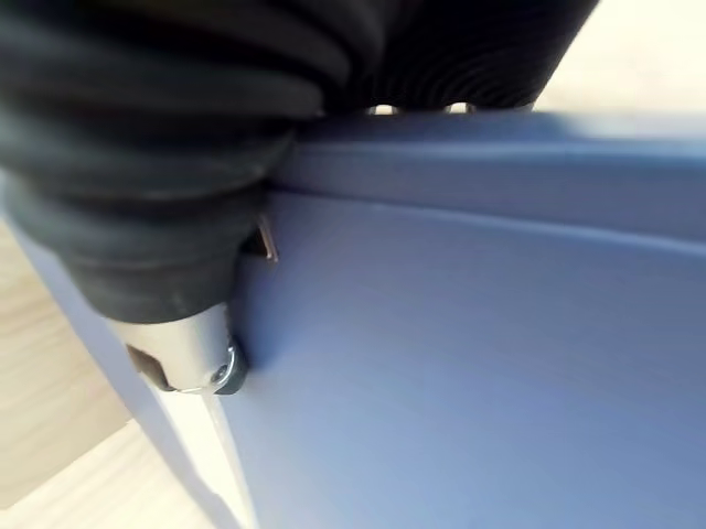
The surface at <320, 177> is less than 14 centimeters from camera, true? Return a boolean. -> True
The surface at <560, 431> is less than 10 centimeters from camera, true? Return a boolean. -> True
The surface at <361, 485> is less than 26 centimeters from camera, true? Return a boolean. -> True
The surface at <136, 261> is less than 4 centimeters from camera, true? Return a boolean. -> False
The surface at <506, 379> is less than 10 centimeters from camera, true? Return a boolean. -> True
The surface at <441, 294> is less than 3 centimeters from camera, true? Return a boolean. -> False
